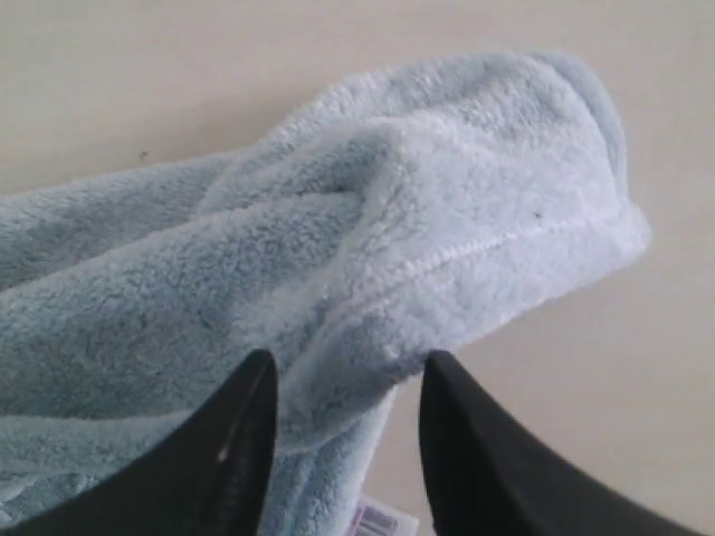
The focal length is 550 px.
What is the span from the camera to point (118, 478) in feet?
0.228

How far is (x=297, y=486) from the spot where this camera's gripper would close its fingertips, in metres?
0.061

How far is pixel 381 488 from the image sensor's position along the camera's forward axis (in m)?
0.199

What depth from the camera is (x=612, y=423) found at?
0.671ft

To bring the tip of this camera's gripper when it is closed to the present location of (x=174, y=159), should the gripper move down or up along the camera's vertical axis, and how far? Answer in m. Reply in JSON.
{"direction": "up", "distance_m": 0.066}

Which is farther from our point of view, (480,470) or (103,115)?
(103,115)

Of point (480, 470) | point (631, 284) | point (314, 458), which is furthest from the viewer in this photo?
point (631, 284)

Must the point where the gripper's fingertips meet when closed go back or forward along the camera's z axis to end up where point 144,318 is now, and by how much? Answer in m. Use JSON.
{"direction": "forward", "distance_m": 0.045}

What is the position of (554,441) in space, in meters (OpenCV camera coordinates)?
(0.073, 0.072, 0.203)

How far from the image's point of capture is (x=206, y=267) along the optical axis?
0.535ft

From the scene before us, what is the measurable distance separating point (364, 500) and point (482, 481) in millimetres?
132

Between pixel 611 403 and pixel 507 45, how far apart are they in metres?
0.147

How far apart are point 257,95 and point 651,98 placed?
0.529 ft

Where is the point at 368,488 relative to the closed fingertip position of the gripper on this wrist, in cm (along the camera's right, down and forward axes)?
(0.5, 5.5, 7.7)

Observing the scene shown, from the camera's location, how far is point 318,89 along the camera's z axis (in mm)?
224

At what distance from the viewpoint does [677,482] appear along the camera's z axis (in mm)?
202

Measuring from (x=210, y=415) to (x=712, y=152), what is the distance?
0.228 meters

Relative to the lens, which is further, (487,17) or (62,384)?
(487,17)

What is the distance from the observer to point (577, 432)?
0.668 ft

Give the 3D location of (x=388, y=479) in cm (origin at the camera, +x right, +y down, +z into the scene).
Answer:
(1.2, 8.5, 19.9)

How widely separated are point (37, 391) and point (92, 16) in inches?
5.98

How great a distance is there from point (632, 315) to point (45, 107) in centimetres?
24.3

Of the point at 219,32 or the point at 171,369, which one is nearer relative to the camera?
the point at 171,369

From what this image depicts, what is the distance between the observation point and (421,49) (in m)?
0.229

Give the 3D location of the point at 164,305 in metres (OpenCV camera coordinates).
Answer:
(-0.057, 0.018, 0.165)

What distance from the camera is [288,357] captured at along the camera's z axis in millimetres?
149

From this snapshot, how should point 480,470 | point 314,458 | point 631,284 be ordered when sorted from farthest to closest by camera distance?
point 631,284 > point 314,458 > point 480,470
